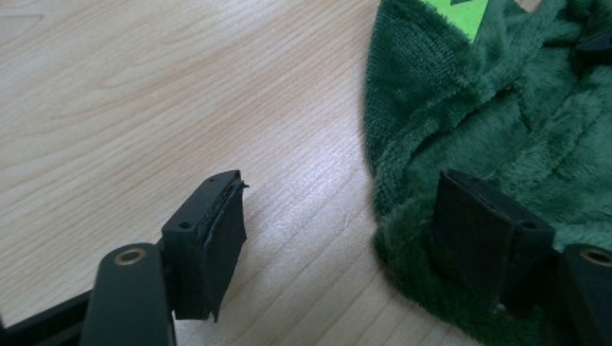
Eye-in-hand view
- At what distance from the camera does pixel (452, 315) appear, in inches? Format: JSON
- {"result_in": 3.4}
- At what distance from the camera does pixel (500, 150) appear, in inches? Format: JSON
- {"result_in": 4.1}
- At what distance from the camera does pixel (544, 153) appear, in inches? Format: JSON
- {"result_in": 3.9}
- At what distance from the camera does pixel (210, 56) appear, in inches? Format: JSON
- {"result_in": 5.5}
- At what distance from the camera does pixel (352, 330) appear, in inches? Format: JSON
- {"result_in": 4.1}
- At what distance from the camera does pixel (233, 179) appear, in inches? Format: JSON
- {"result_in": 3.6}
